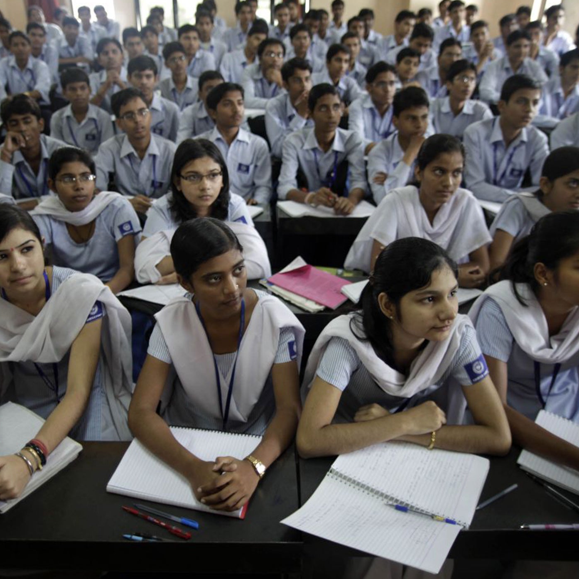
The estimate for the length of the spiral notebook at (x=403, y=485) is 0.36 m.
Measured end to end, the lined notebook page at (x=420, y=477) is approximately 0.28 m.
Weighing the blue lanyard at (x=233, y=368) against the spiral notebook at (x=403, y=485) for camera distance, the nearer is the spiral notebook.
